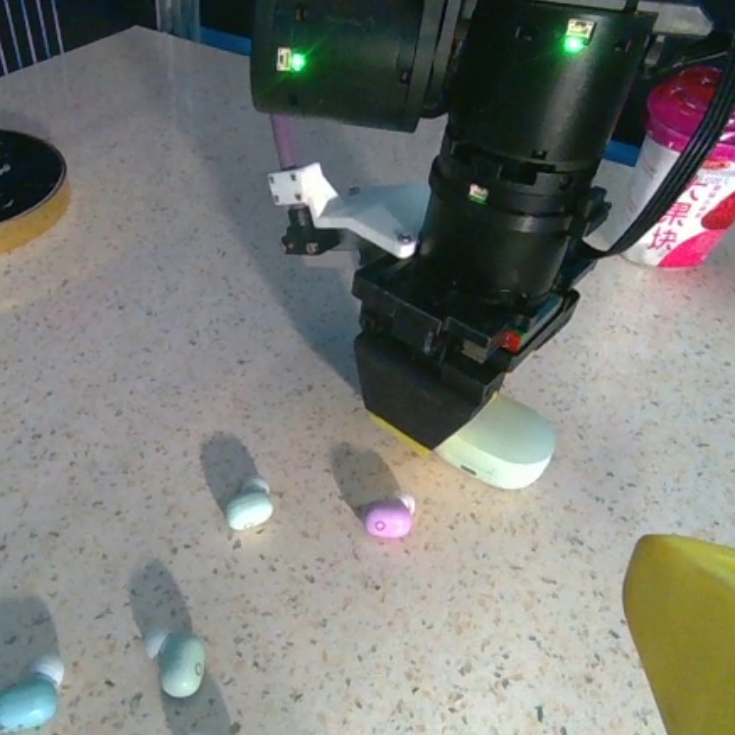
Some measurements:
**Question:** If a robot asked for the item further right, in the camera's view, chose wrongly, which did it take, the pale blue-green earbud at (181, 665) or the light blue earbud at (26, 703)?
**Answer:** The light blue earbud.

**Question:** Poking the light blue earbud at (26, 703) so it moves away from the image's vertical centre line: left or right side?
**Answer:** Right.

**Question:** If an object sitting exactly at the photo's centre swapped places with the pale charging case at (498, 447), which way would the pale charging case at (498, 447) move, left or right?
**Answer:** Left.

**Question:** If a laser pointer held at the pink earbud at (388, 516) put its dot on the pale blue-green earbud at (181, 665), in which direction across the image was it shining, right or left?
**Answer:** Left.

